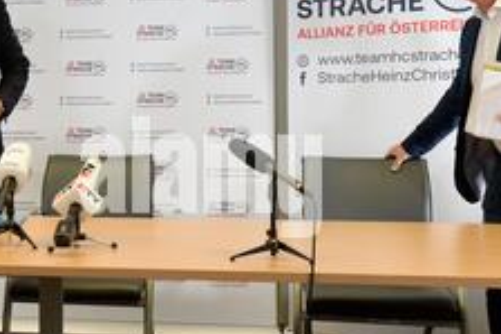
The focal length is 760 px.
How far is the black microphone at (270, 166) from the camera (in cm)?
181.1
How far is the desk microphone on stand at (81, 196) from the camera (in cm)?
193.6
